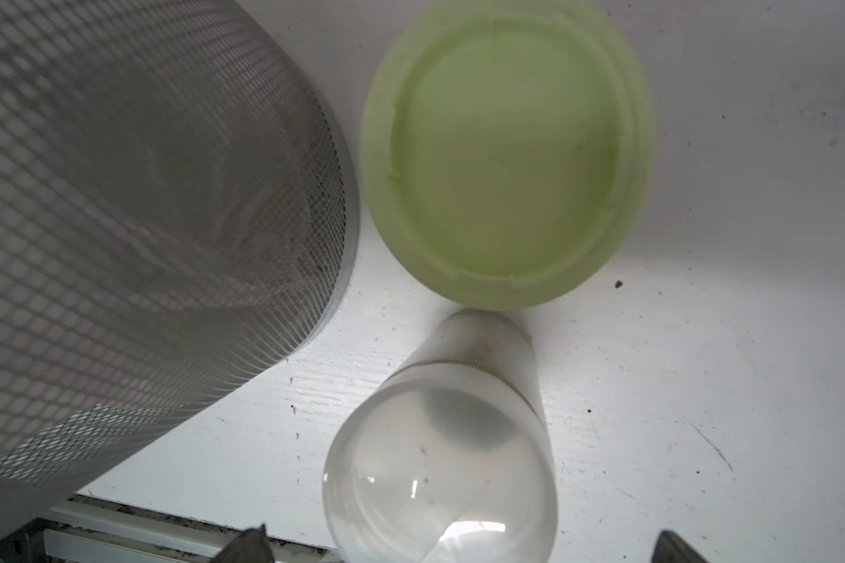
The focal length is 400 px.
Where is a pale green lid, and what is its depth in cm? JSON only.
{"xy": [506, 142], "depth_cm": 11.5}
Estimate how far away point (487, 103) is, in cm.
11.2
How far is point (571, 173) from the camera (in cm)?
11.5
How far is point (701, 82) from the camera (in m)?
0.19
